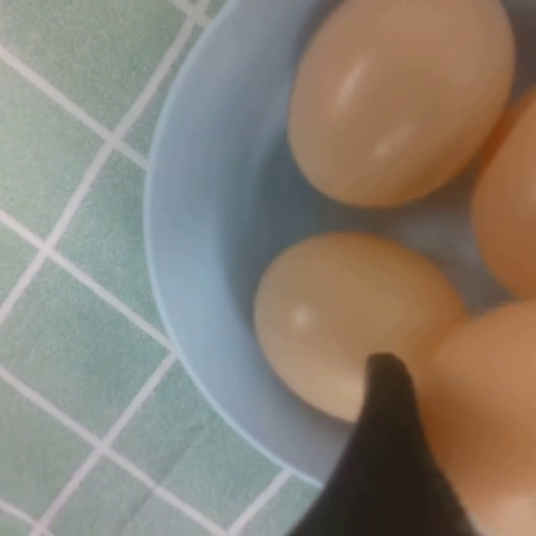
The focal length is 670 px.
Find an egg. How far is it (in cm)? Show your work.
Position in the image: (402, 84)
Endpoints: (290, 103), (505, 103)
Size in the image = 505 - 290 = 215 px
Actual size ≈ 4.4 cm
Distance from the camera = focal length × actual size / size in the image = 670 × 4.4 / 215 = 13.7 cm
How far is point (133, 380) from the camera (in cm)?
20.3
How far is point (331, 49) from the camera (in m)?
0.135
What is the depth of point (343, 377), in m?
0.148
